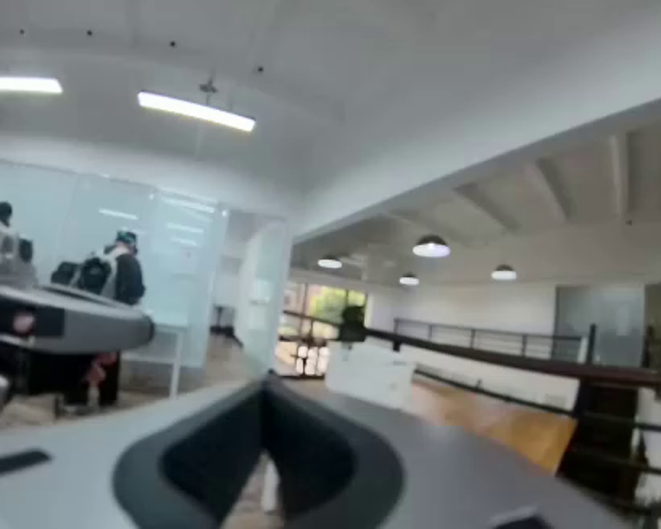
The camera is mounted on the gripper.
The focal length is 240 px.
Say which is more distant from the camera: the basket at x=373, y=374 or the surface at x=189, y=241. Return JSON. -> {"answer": "surface at x=189, y=241"}
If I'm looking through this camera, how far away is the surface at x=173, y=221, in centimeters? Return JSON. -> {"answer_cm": 275.4}
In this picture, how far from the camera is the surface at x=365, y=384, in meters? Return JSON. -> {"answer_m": 0.937}
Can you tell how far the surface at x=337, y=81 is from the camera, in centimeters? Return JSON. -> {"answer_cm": 259.7}
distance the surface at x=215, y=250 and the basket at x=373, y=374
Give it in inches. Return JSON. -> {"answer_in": 111.4}
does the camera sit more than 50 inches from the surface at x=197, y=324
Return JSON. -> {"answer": true}
